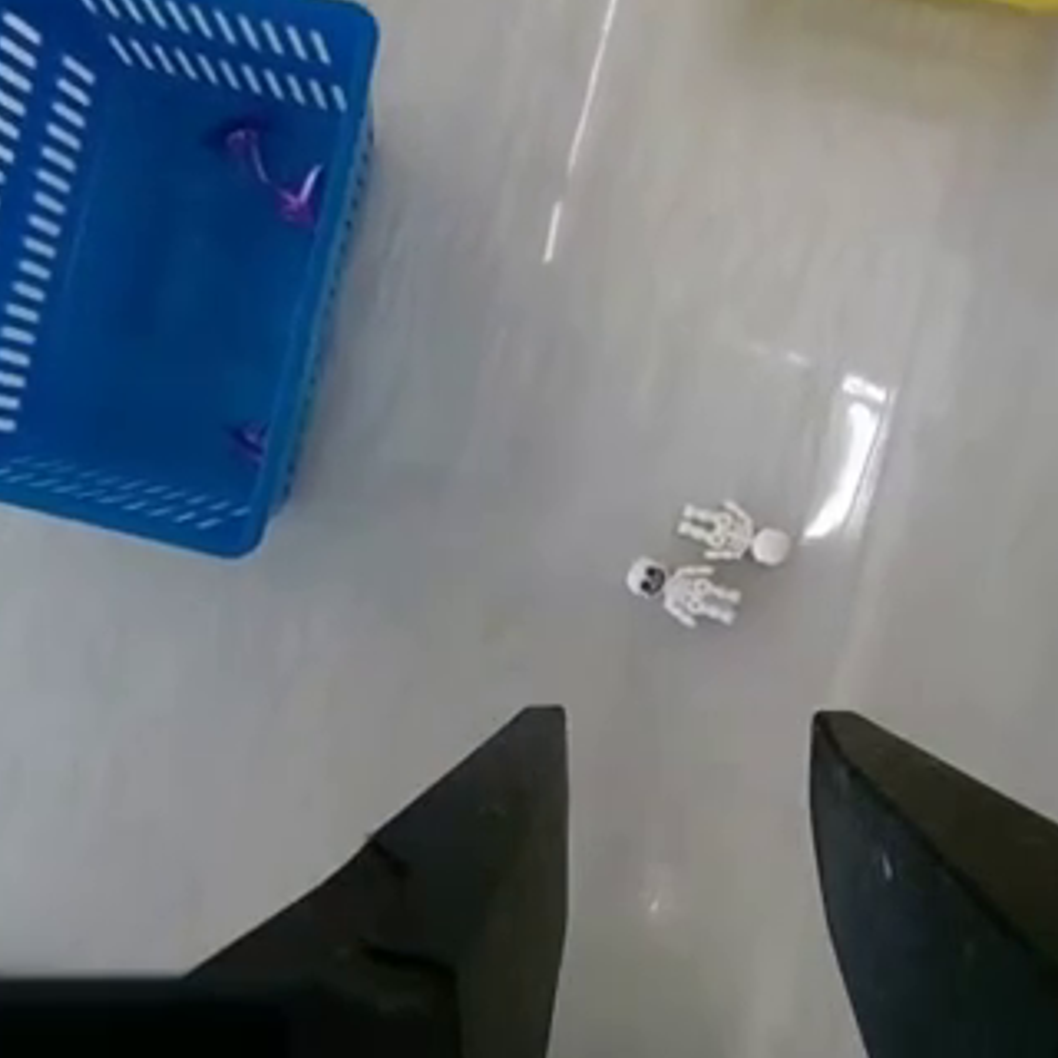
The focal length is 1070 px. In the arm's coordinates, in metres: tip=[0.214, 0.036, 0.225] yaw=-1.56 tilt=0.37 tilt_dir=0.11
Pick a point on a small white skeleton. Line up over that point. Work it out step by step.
Small white skeleton: pixel (686, 590)
Where the gripper would land: (658, 646)
Gap right in the picture ~ 0.008 m
Gap up in the picture ~ 0.017 m
Picture right, in the arm's axes = (cos(yaw), sin(yaw)) = (cos(-1.56), sin(-1.56)) = (0.011, -1.000)
Picture up, in the arm's axes = (-sin(yaw), cos(yaw)) = (1.000, 0.011)
Move = gap right * picture right + gap up * picture up = 0.008 * (0.011, -1.000) + 0.017 * (1.000, 0.011) = (0.017, -0.008) m
New position = tip + move = (0.214, 0.036) + (0.017, -0.008) = (0.231, 0.028) m
Distance to move = sqrt(0.017**2 + (-0.008)**2) = 0.019 m
Lined up to begin with (within 0.02 m)? 0.019 < 0.02, so yes
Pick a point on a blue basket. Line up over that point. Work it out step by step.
Blue basket: pixel (117, 289)
Where the gripper would land: (658, 646)
Gap right in the picture ~ -0.173 m
Gap up in the picture ~ 0.114 m
Picture right, in the arm's axes = (cos(yaw), sin(yaw)) = (cos(-1.56), sin(-1.56)) = (0.011, -1.000)
Picture up, in the arm's axes = (-sin(yaw), cos(yaw)) = (1.000, 0.011)
Move = gap right * picture right + gap up * picture up = -0.173 * (0.011, -1.000) + 0.114 * (1.000, 0.011) = (0.112, 0.174) m
New position = tip + move = (0.214, 0.036) + (0.112, 0.174) = (0.326, 0.210) m
Distance to move = sqrt(0.112**2 + 0.174**2) = 0.207 m
Lined up to begin with (within 0.02 m)? 0.207 >= 0.02, so no
